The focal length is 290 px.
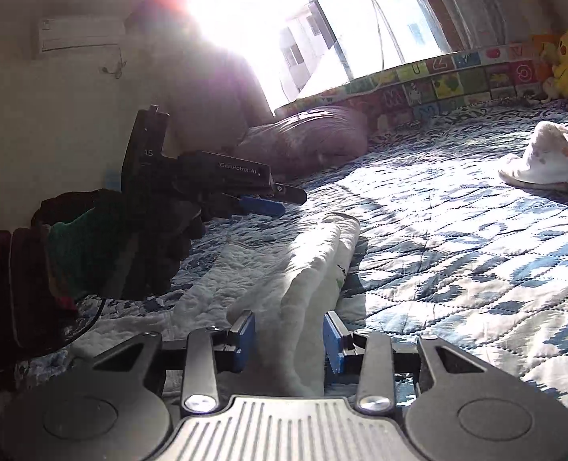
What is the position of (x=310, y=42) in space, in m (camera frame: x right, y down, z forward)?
(0.170, -1.261, 1.701)

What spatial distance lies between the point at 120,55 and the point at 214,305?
2616 millimetres

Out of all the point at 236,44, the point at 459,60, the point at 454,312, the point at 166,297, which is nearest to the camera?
the point at 454,312

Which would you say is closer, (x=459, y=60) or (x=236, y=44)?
(x=459, y=60)

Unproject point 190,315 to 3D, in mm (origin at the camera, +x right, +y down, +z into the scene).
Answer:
(-116, 105, 345)

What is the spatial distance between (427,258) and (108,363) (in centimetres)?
30.6

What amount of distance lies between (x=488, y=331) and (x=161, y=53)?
9.333ft

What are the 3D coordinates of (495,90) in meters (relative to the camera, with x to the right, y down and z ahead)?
(1.199, -0.825, 1.242)

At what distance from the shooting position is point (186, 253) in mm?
268

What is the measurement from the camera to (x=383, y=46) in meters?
1.433

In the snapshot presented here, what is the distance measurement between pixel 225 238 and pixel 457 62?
1.559 m

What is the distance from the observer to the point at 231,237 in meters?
0.736

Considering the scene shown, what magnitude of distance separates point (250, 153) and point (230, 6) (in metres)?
1.414

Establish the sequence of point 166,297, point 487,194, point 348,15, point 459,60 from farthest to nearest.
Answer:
point 348,15
point 459,60
point 166,297
point 487,194

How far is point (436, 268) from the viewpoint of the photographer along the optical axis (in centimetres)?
27.3

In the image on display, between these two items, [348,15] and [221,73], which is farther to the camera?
[221,73]

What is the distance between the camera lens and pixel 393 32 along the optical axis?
1.387 meters

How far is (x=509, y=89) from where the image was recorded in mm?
1191

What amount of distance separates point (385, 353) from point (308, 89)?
1.967m

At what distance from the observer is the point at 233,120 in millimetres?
2120

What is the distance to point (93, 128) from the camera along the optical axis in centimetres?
172.4

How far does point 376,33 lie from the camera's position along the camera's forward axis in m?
1.416

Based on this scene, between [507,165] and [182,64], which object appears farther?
[182,64]
